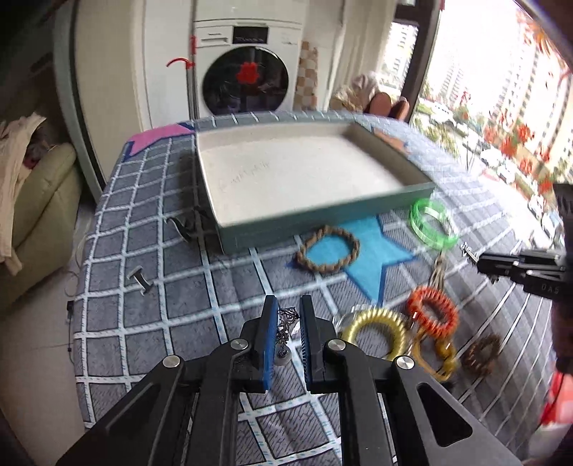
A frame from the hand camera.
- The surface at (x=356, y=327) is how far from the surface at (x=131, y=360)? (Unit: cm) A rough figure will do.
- 17 centimeters.
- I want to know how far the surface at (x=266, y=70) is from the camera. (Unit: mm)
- 933 millimeters.
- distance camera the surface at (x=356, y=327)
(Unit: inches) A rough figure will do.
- 6 inches.
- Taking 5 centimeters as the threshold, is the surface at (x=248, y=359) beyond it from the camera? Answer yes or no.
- Yes.
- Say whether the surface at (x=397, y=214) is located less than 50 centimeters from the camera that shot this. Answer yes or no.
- Yes.
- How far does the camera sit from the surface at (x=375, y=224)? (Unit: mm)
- 229 millimeters.
